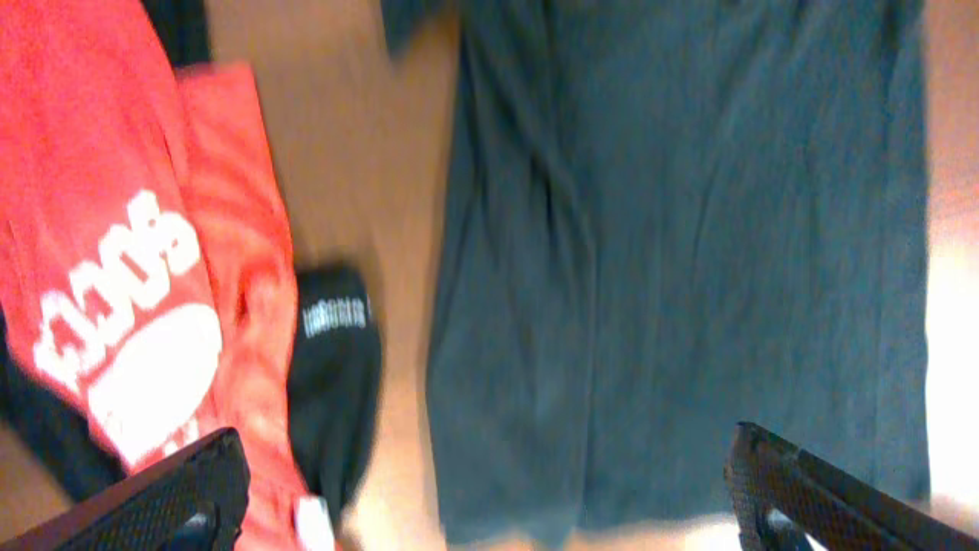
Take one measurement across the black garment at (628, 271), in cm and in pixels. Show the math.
Real size ≈ 38.7 cm
Edges: (439, 271), (924, 271)
Apparent size = 924 - 439 = 485 px
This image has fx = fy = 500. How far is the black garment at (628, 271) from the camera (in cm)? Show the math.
Depth = focal length · real size / apparent size = 500 · 38.7 / 485 = 39.9 cm
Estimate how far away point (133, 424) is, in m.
0.366
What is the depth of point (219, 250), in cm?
38.1
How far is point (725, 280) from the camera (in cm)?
39.4
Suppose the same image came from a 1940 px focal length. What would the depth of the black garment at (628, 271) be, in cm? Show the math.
Depth = focal length · real size / apparent size = 1940 · 38.7 / 485 = 154.8 cm
